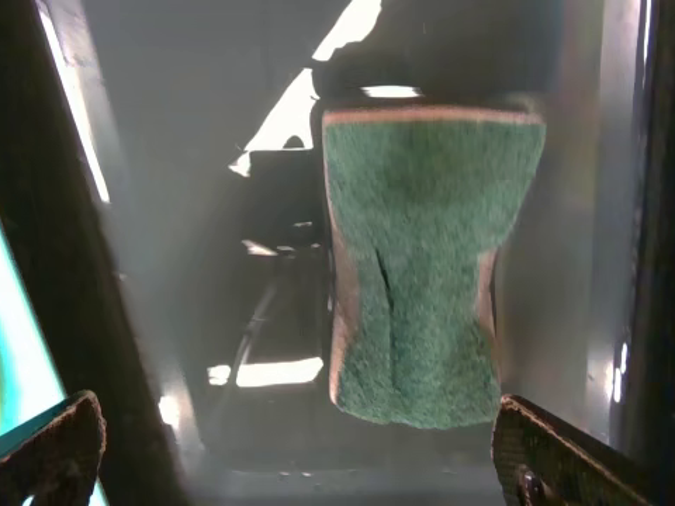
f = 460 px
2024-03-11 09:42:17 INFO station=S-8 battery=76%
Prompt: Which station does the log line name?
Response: S-8

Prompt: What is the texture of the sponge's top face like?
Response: It looks rough and fibrous, like a scouring pad, with a dark crease in it.

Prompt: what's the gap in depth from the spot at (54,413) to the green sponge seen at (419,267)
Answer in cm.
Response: 4.9

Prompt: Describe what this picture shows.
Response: A green sponge with orange edges lies on a shiny dark grey surface, with dark gripper tips showing at the bottom corners.

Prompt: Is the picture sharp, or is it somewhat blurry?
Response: It is somewhat blurry and soft, with bright glare on the shiny surface.

